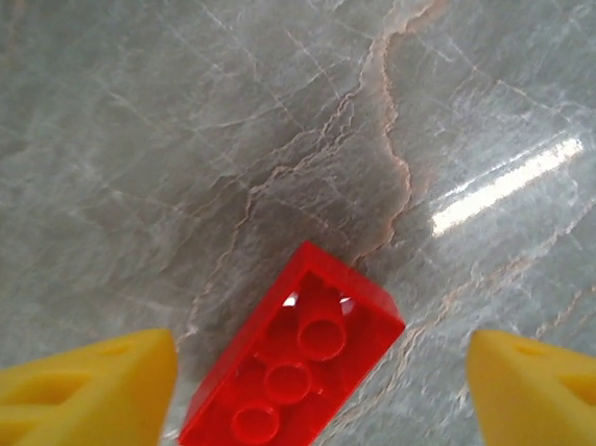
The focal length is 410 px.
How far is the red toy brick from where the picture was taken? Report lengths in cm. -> It's about 11.0 cm away.
